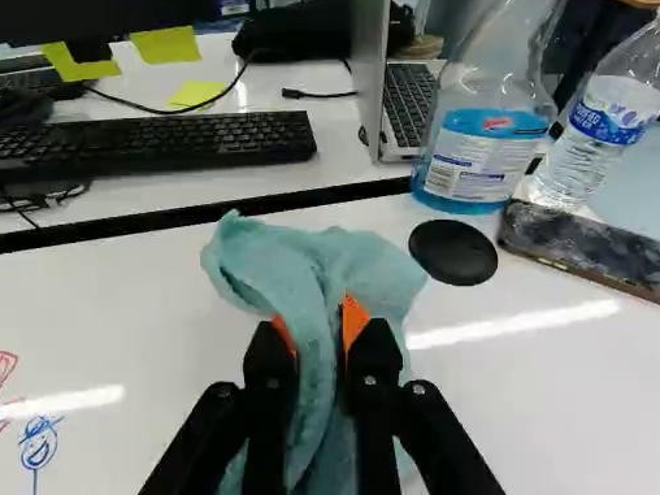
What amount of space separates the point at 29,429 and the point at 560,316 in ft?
1.46

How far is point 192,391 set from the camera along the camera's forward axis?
0.769ft

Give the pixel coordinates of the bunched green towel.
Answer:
(339, 266)

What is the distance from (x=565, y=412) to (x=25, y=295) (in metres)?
0.48

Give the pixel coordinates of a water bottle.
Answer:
(617,101)

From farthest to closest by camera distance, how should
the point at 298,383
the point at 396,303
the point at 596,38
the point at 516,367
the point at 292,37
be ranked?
1. the point at 596,38
2. the point at 292,37
3. the point at 516,367
4. the point at 396,303
5. the point at 298,383

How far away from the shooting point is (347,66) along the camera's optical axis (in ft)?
2.00

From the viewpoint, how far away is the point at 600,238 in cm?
33.4

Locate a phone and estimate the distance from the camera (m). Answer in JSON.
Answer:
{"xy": [593, 247], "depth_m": 0.326}

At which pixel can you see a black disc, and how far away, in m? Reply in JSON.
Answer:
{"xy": [454, 252], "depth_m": 0.329}

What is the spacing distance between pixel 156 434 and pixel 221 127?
14.35 inches

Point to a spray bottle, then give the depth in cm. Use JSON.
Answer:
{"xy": [493, 101], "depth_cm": 27.6}

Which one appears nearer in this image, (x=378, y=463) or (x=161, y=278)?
(x=378, y=463)

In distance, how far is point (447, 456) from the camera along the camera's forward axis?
97mm

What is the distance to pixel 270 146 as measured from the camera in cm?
40.0

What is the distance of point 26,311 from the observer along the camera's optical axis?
27.2 cm

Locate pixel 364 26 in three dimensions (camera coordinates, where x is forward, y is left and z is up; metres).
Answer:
(0.403, -0.043, 0.280)

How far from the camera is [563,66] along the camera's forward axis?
6.211ft

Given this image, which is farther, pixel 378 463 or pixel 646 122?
pixel 646 122

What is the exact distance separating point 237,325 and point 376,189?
0.24m

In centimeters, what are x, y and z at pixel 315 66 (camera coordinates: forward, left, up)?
(61.4, 3.0, 35.2)

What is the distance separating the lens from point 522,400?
23.8cm
